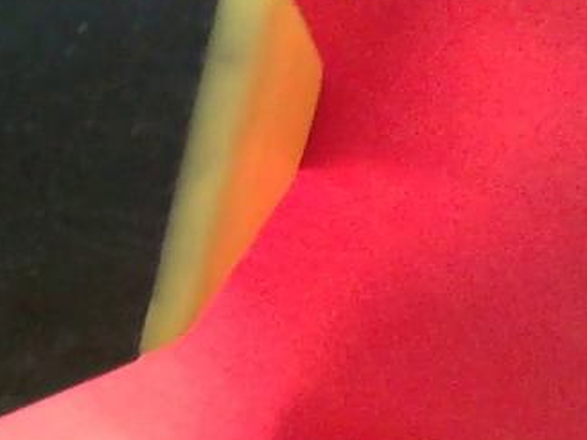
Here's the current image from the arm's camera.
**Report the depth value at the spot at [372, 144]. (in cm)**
Approximately 9.0 cm.

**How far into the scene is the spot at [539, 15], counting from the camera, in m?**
Approximately 0.082 m.

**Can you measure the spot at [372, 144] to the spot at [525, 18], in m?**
Approximately 0.022 m.

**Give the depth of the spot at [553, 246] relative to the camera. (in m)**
Approximately 0.085 m.

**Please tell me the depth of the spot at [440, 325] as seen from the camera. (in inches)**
Approximately 3.6 in.

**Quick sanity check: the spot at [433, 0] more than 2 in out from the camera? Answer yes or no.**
Yes.

